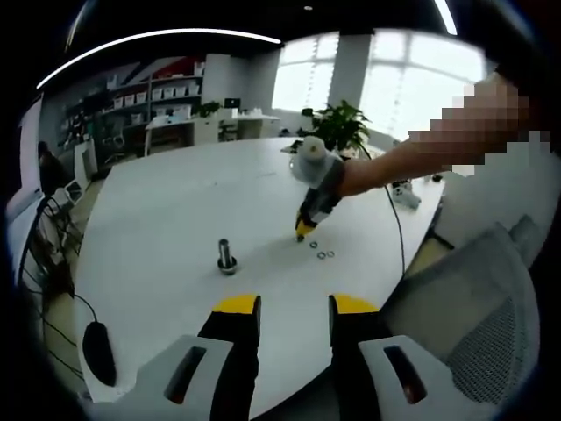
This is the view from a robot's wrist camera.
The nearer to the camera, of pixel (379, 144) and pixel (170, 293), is pixel (170, 293).
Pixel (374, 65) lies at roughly 6.5 feet from the camera.
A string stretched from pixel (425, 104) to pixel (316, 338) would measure 9.4 feet.
